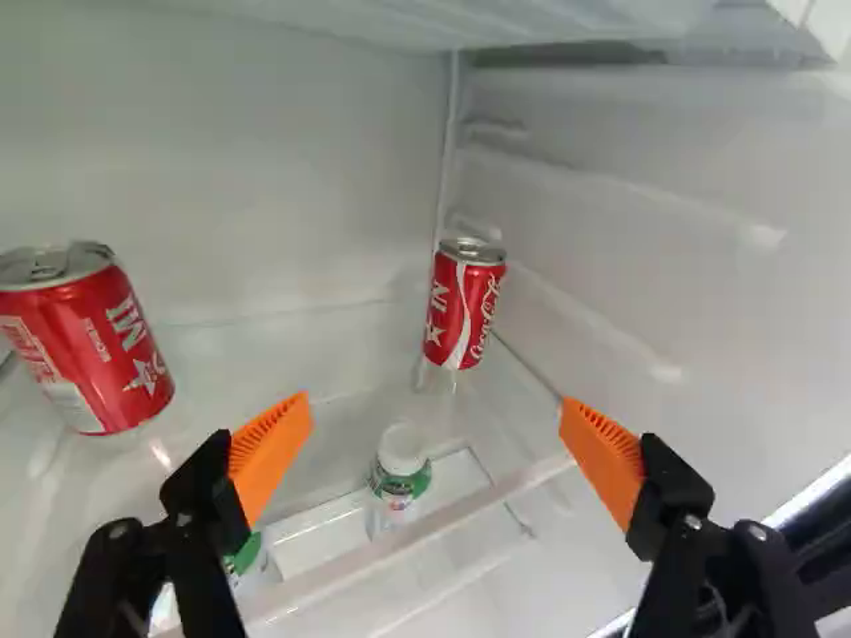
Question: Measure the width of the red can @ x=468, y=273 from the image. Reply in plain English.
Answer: The estimated width of the red can @ x=468, y=273 is 2.0 inches.

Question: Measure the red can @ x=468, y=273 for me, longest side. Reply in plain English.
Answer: Taking its longest dimension, the red can @ x=468, y=273 measures about 4.2 inches.

